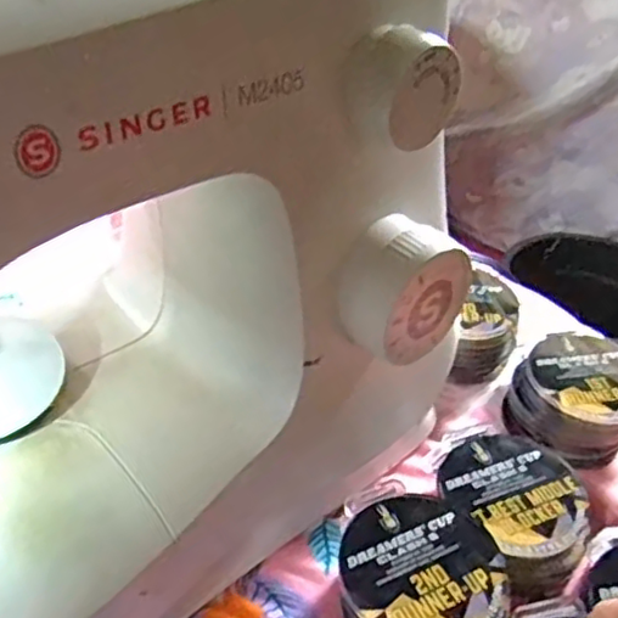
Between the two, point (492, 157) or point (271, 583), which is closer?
point (271, 583)

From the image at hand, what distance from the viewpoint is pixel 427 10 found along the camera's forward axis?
0.33 meters

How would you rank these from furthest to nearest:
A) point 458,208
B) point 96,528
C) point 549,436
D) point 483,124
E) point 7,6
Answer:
point 458,208, point 483,124, point 549,436, point 96,528, point 7,6

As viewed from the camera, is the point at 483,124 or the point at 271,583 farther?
the point at 483,124

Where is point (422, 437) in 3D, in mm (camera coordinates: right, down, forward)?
(69, 78, 453)

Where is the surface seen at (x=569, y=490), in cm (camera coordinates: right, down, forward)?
(13.6, 9.4, 38.8)

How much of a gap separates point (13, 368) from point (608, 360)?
0.34 m

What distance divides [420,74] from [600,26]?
52.13 inches

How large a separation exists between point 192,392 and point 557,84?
1.36 metres

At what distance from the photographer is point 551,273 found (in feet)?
4.77

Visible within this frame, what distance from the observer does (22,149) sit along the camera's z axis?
223 millimetres

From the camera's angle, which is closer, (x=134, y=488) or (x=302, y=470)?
(x=134, y=488)

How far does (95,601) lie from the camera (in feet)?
0.95

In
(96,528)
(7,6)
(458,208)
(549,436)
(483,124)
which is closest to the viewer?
(7,6)

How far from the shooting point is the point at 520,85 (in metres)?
1.53

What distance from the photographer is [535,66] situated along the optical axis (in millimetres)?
1498

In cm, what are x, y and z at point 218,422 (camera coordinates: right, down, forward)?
(-4.2, 5.3, 34.5)

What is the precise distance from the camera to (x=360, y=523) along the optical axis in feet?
1.16

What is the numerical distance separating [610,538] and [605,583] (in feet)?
0.09

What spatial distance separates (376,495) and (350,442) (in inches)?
1.26

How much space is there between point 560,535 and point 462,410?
12.8cm

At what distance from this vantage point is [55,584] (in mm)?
286

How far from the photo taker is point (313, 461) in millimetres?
376
